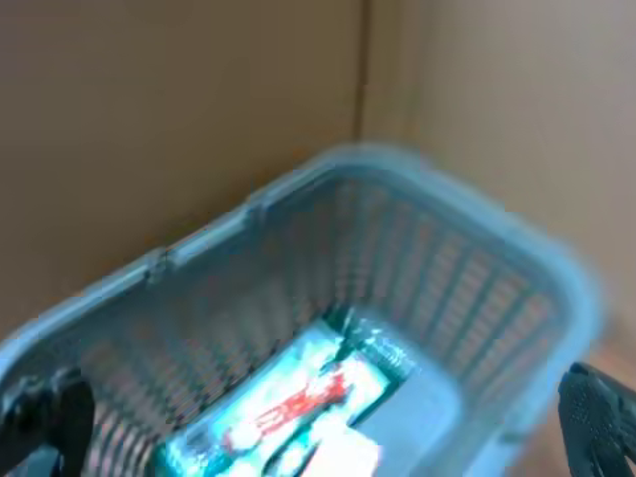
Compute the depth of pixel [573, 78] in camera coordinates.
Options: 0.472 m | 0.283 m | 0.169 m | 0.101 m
0.472 m

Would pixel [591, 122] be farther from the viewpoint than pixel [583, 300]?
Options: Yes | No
Yes

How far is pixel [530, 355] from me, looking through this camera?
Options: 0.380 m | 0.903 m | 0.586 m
0.380 m

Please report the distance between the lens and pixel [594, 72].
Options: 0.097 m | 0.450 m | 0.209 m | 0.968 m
0.450 m

